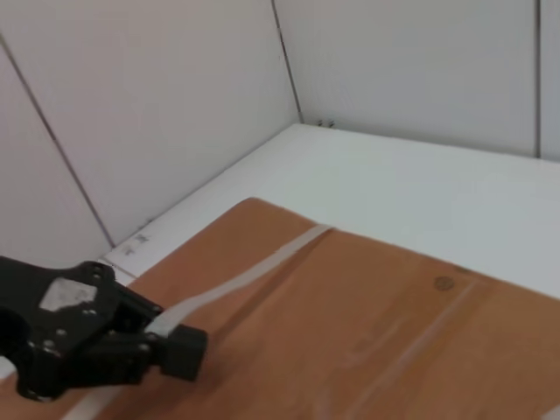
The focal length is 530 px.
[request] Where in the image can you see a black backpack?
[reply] I can't answer that: there isn't a black backpack in the photo.
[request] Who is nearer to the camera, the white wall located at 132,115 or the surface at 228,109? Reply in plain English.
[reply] Should be the white wall located at 132,115.
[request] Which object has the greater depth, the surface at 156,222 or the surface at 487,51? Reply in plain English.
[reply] The surface at 156,222.
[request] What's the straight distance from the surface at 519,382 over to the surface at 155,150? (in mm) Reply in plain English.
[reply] 591 millimeters
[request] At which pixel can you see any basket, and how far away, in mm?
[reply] I don't see any basket in this image.
